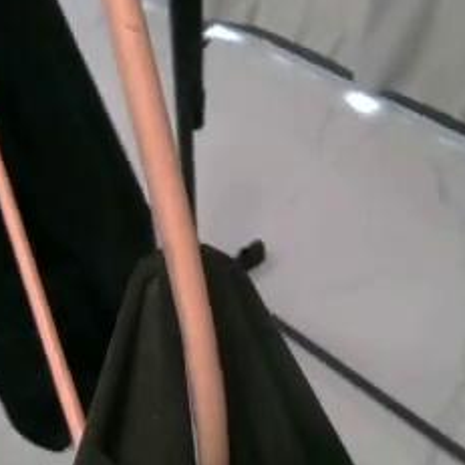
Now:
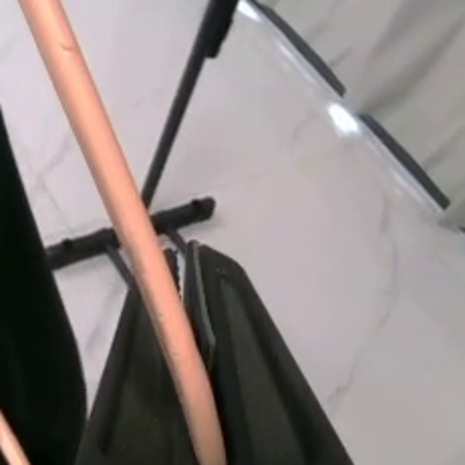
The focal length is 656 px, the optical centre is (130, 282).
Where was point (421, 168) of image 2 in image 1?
[462, 121]
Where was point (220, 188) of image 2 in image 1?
[264, 223]
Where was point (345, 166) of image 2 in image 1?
[381, 148]
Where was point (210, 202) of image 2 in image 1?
[258, 245]
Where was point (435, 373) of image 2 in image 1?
out of view
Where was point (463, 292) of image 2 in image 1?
out of view
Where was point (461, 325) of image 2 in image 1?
out of view
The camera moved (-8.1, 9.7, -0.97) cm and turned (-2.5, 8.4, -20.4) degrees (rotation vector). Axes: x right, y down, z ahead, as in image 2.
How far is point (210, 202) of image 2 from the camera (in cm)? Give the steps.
In image 1: (258, 245)
Lens distortion: small
Without the rotation = (258, 245) rotated by (2.5, -8.4, 20.4) degrees = (172, 247)
Parallax in y = 247 − 202 = 45 px
Pixels from centre = 247 − 282 = -35 px
Depth = (focal length × move down − pixels from centre × move ahead) ÷ parallax = (656 × 9.7 − (-35) × (-0.97)) ÷ 45 = (6363.2 − 33.95) ÷ 45 = 6329.25 ÷ 45 = 140.7 cm
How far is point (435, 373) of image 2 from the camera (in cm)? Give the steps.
In image 1: out of view, so can't triangulate
Depth ≈ 134.3 cm
